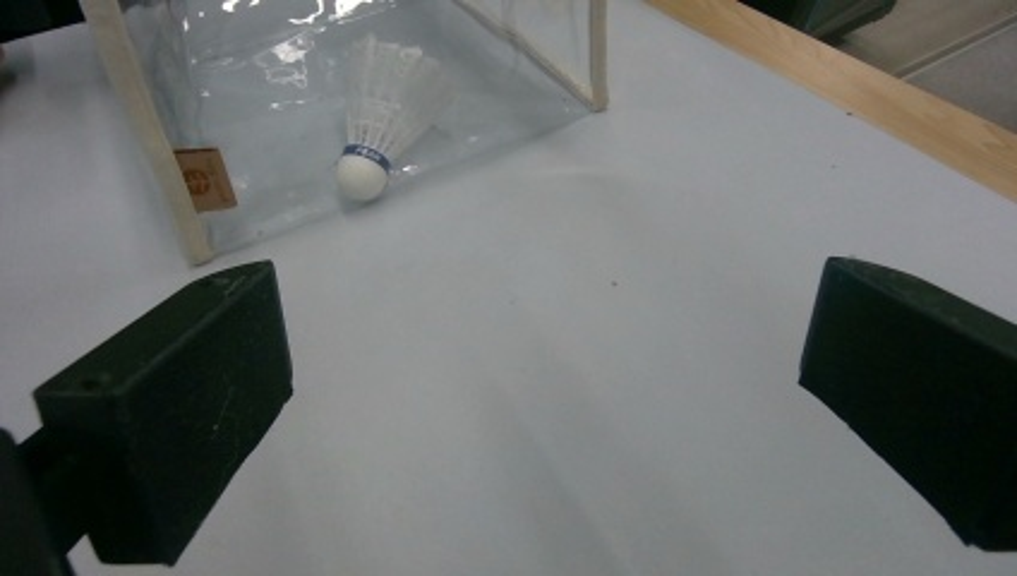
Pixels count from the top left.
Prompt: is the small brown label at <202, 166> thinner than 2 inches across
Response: Yes.

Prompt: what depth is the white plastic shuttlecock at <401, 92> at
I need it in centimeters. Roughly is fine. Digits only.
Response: 28

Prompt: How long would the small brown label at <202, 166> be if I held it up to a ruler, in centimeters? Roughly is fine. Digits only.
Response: 3

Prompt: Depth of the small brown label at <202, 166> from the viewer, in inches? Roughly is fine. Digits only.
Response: 9

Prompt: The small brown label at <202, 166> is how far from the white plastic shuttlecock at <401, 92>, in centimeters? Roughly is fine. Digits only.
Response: 11

